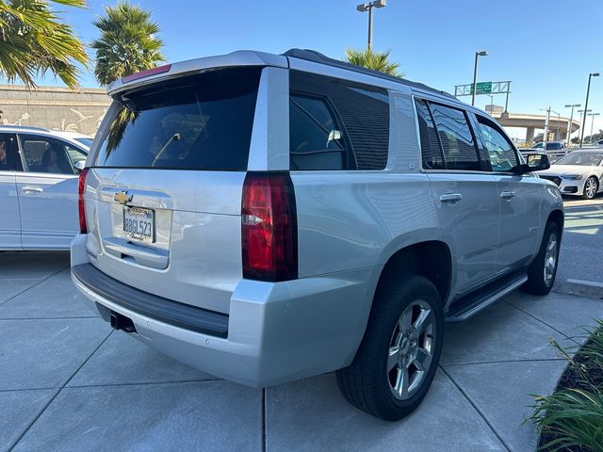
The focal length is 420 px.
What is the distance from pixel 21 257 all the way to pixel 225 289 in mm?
5951

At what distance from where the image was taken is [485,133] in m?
3.72

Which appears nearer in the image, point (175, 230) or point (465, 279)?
point (175, 230)

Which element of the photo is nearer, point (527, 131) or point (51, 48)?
point (51, 48)

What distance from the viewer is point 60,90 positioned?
18422 mm

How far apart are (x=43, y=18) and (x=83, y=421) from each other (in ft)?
19.8

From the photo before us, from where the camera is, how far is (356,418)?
2.53 metres

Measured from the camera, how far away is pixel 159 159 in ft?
7.37

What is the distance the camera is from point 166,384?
2875mm

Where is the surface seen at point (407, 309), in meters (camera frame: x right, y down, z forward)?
(0.61, 0.48, 2.42)

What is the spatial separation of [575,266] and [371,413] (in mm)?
4652

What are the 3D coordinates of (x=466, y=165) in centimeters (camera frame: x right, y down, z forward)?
(127, -47, 321)

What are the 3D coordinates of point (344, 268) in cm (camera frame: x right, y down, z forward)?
(20, 20, 198)

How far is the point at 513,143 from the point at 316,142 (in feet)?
9.24

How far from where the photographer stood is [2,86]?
17.8 m

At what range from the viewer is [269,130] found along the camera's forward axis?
1837mm

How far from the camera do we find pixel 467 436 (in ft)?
7.78

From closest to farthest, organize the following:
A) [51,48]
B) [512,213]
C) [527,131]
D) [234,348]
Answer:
[234,348]
[512,213]
[51,48]
[527,131]

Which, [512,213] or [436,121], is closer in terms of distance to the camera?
[436,121]

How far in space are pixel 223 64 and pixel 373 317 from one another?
149cm

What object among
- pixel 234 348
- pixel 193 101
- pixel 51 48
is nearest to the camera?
pixel 234 348

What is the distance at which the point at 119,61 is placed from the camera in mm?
14453

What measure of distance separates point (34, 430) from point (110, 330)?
1.32 meters
